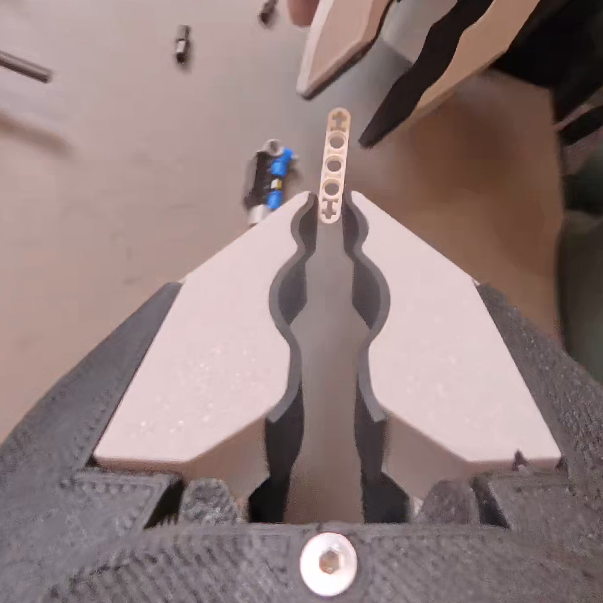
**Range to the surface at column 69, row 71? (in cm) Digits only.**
16.3

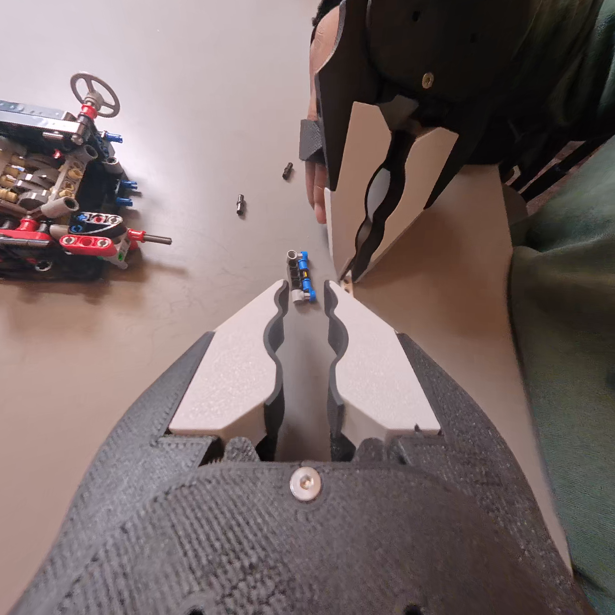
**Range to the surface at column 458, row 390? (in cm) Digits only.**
7.4

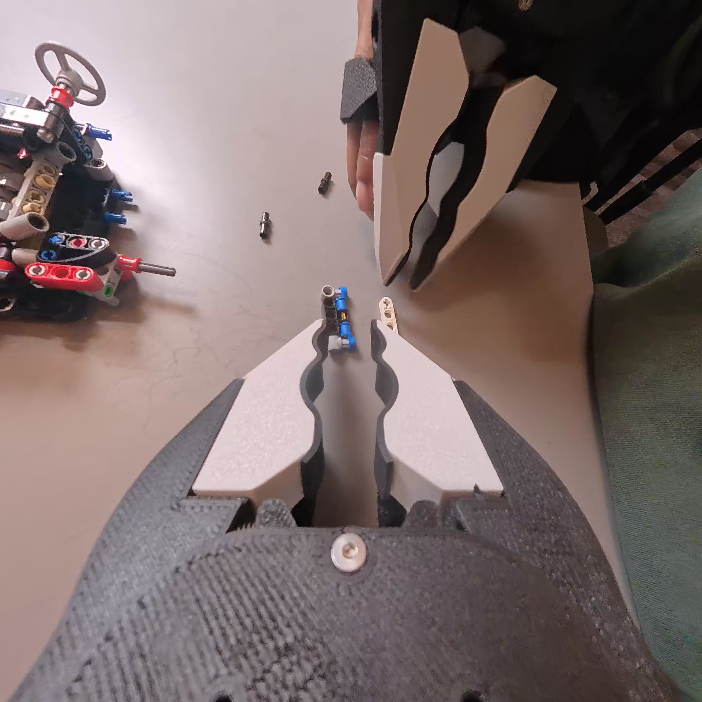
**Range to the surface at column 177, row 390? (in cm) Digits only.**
14.3

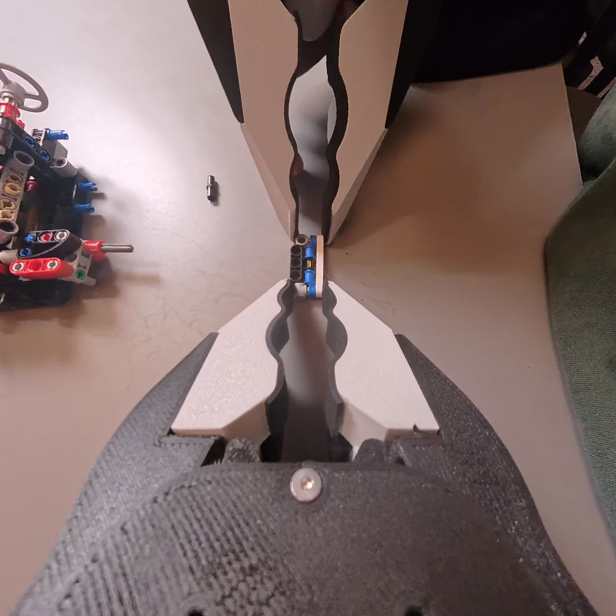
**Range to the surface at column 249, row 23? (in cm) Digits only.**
9.5

